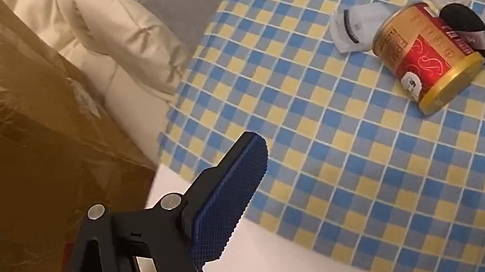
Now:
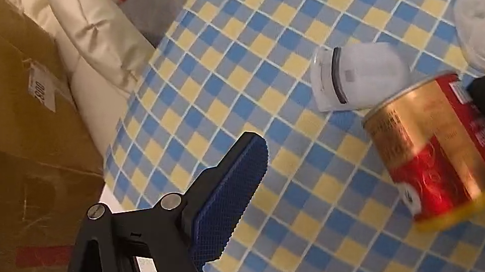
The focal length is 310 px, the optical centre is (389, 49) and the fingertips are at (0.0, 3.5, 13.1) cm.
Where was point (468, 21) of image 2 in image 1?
out of view
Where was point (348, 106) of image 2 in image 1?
[360, 45]
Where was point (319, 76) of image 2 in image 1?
[336, 29]
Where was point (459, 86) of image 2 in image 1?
[431, 11]
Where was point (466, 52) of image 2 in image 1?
[435, 2]
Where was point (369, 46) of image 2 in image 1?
[368, 6]
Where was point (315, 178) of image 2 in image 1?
[344, 103]
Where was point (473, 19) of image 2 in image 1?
out of view
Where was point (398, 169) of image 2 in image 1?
[401, 64]
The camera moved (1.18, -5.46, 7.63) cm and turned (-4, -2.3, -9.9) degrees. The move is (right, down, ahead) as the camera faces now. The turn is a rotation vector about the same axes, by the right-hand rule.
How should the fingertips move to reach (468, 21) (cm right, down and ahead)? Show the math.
In image 1: out of view, so can't triangulate
Depth by eye ≈ 19.1 cm
Right of the camera ≈ 5.0 cm
Down from the camera ≈ -1.8 cm
Offset = (right, down, depth) − fingertips = (5.0, -1.8, 19.1) − (0.0, 3.5, 13.1) = (5.0, -5.3, 6.0) cm
Between the fingers? no
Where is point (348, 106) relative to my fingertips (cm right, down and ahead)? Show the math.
In image 1: (360, 45)
Lens distortion: small
Corrected for the turn = (360, 45) rotated by (4, 2.3, 9.9) degrees = (375, 20)
Disparity in y = 20 − 106 = -86 px
Pixels from centre = 20 − 49 = -29 px
Depth = (focal length × move down − pixels from centre × move ahead) ÷ disparity = (310 × (-5.46) − (-29) × 7.63) ÷ (-86) = (-1692.6 − (-221.27)) ÷ (-86) = -1471.33 ÷ (-86) = 17.1 cm
Right of the camera = (x − centre x) × depth ÷ focal length = (348 − 389) × 17.1 ÷ 310 = -2.3 cm
Down from the camera = (y − centre y) × depth ÷ focal length = (106 − 49) × 17.1 ÷ 310 = 3.1 cm
Offset = (right, down, depth) − fingertips = (-2.3, 3.1, 17.1) − (0.0, 3.5, 13.1) = (-2.3, -0.4, 4.0) cm
Between the fingers? no
